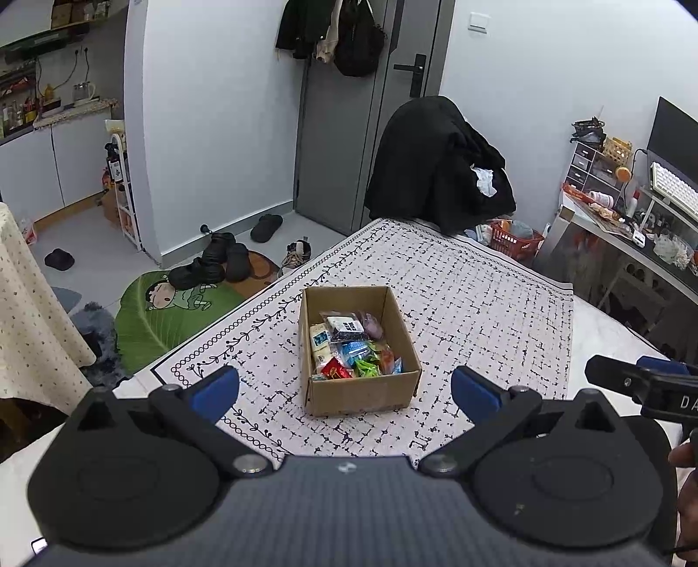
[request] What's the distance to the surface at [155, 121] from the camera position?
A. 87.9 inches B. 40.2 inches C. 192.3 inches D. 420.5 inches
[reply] B. 40.2 inches
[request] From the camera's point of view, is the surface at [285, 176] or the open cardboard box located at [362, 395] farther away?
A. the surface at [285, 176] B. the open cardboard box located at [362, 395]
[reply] A. the surface at [285, 176]
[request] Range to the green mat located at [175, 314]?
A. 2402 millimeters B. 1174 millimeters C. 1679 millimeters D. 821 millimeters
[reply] B. 1174 millimeters
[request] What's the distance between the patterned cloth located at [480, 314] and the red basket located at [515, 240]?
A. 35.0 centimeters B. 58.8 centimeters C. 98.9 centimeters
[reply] A. 35.0 centimeters
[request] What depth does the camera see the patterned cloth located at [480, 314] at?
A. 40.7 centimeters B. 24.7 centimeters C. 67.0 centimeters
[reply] C. 67.0 centimeters
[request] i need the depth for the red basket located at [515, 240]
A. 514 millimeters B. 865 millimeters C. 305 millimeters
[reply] B. 865 millimeters
